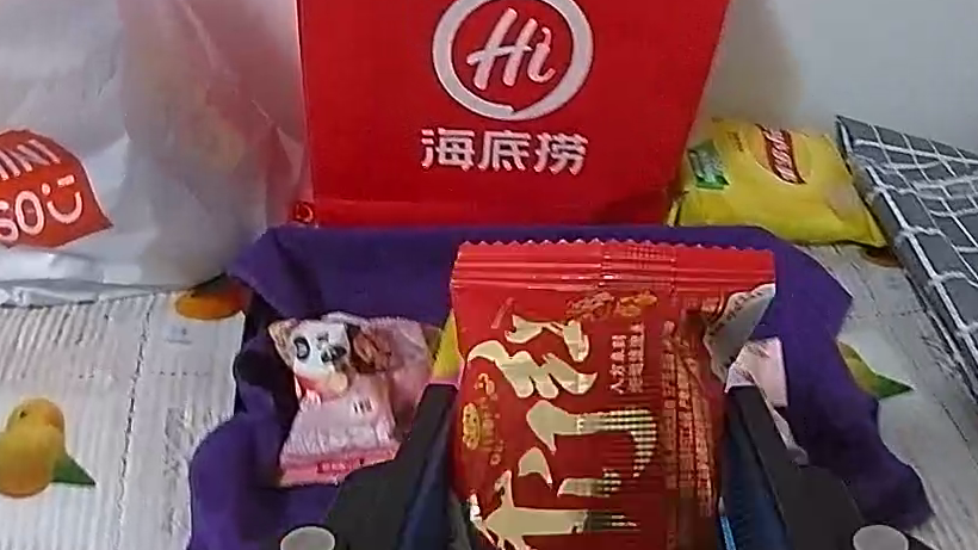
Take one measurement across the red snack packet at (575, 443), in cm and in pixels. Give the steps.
Real span ≈ 3.7 cm
Opposite edges: (453, 441), (718, 447)
Span in pixels = √((718 - 453)² + (447 - 441)²) = 265 px
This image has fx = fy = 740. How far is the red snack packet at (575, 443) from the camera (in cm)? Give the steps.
Depth = focal length × real span / span in pixels = 740 × 3.7 / 265 = 10.3 cm
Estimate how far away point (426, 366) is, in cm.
35.7
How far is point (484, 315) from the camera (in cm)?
10.8
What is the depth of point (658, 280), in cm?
11.1
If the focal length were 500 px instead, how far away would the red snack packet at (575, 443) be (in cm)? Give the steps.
Depth = focal length × real span / span in pixels = 500 × 3.7 / 265 = 7.0 cm
